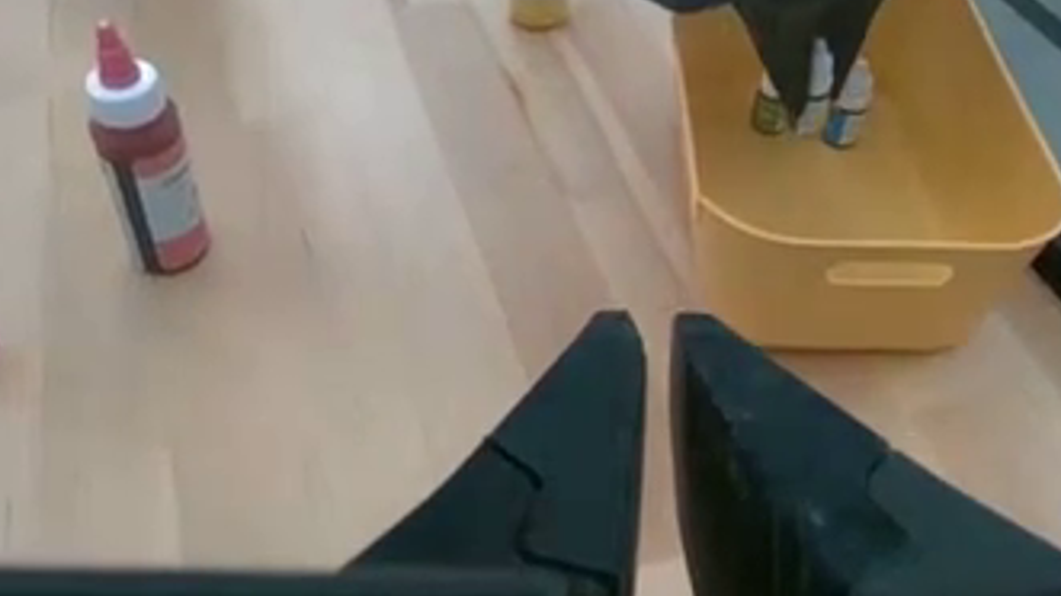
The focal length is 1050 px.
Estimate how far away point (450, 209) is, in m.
0.50
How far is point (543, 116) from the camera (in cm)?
55.1
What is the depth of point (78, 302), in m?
0.45
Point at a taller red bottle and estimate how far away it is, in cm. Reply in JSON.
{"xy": [133, 120], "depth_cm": 40.6}
